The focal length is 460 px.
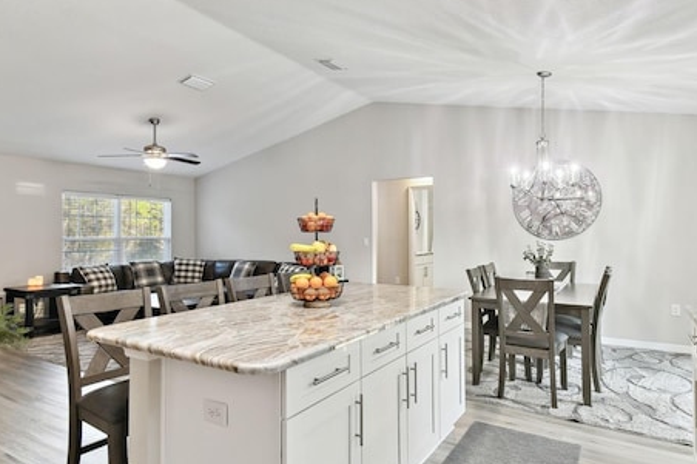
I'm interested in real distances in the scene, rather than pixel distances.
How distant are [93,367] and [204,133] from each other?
516 cm

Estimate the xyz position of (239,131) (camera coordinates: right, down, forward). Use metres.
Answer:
(-1.62, -1.50, 7.01)

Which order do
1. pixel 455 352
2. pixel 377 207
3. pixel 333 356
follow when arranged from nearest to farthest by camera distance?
pixel 333 356, pixel 455 352, pixel 377 207

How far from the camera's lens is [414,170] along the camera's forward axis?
21.8 feet

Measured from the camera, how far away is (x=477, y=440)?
9.44ft

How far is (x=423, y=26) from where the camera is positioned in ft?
10.9

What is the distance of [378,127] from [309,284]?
501cm

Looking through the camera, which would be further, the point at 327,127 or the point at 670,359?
the point at 327,127

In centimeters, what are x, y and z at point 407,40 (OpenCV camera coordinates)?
(48, -152, 372)

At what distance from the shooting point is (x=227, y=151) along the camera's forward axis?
7.82 metres

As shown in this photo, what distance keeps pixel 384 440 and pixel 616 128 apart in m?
4.80

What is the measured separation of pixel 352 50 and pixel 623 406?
3686 mm

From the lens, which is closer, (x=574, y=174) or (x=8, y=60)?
(x=8, y=60)

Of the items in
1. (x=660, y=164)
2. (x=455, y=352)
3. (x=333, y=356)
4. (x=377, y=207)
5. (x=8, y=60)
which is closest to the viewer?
(x=333, y=356)

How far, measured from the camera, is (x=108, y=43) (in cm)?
412

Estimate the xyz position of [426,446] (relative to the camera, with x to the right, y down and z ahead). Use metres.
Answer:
(0.42, 1.15, 2.44)

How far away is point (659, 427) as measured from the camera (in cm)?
299

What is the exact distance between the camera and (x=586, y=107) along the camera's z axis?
5.20 metres

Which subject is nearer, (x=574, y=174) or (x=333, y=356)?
(x=333, y=356)

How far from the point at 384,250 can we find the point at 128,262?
4.43 metres

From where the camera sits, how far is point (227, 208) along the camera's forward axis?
28.1 ft

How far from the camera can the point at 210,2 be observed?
3596 mm

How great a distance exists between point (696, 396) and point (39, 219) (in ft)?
25.0
